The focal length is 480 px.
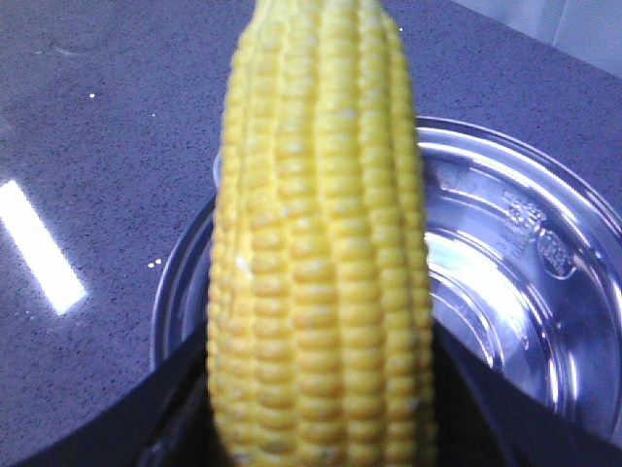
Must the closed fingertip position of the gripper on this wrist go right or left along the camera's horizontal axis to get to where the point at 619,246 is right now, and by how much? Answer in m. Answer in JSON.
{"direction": "right", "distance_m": 0.146}

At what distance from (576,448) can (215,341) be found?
5.6 centimetres

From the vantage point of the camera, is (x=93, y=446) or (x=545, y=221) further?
(x=545, y=221)

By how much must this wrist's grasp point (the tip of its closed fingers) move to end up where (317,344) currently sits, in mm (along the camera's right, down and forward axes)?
(-2, -13, -43)

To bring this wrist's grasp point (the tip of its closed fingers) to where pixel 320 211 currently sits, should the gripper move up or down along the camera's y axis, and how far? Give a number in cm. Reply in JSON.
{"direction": "up", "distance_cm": 3.4}

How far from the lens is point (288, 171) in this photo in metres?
0.08

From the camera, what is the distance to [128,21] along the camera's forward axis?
0.63m

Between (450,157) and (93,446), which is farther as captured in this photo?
(450,157)

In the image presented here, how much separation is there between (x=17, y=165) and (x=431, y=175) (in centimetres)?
42.6

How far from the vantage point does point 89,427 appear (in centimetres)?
6.8

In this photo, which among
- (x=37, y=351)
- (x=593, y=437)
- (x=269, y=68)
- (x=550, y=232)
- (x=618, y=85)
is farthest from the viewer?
(x=618, y=85)

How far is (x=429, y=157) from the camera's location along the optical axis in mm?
293

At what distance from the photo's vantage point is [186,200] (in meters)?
0.45

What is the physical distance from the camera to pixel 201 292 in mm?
252

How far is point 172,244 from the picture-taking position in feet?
1.39

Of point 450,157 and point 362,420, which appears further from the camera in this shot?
point 450,157

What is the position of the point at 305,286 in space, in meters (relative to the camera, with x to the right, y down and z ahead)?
(0.000, 0.010, 0.075)

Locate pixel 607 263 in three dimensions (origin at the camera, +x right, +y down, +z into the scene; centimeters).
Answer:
(14.4, 2.0, 23.2)

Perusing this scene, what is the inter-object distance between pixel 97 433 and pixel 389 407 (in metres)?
0.04

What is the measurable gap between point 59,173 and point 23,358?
192mm

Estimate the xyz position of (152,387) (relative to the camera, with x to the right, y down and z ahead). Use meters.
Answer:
(-0.025, 0.027, 0.078)

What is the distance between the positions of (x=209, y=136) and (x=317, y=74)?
0.43 m

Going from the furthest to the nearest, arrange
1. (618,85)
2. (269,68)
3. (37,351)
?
(618,85) → (37,351) → (269,68)

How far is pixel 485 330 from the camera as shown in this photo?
0.30 m

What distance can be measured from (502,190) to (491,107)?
236 millimetres

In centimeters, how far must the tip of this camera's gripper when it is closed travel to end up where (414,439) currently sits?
4.1

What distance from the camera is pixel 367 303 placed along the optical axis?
0.08m
